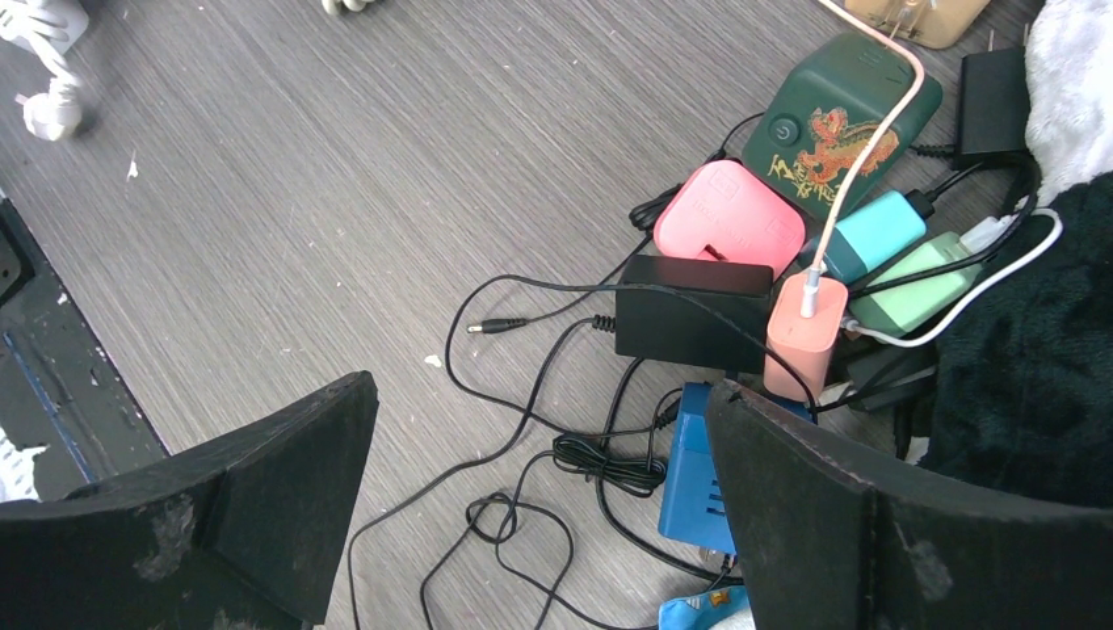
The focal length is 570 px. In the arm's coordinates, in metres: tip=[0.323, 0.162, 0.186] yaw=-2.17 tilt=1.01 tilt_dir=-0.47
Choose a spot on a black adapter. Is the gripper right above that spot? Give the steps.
Black adapter: pixel (666, 331)
Going straight down, the gripper lands at: (608, 390)
Gap right in the image ≈ 0.032 m
Gap up in the image ≈ 0.028 m
Image right, in the arm's axes = (cos(yaw), sin(yaw)) = (cos(-2.17), sin(-2.17)) = (-0.564, -0.826)
Image up, in the arm's axes = (-sin(yaw), cos(yaw)) = (0.826, -0.564)
Move = gap right · image right + gap up · image up = 0.032 · (-0.564, -0.826) + 0.028 · (0.826, -0.564) = (0.005, -0.042) m
Target = tip + move = (0.323, 0.162) + (0.005, -0.042) = (0.328, 0.120) m
Distance to move = √(0.005² + (-0.042)²) = 0.042 m
Lined up (within 0.02 m)? 0.042 ≥ 0.02, so no
